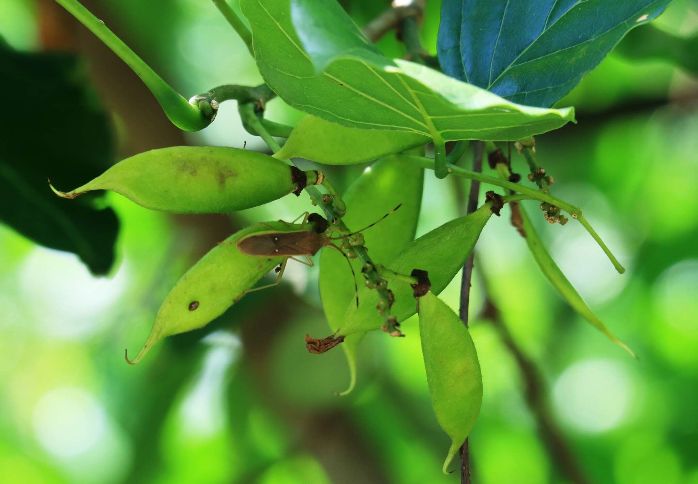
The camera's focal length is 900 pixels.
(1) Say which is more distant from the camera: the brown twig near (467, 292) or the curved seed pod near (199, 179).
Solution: The brown twig.
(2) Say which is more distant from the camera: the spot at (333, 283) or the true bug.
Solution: The spot at (333, 283).
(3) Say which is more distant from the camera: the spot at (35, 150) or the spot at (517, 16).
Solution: The spot at (35, 150).
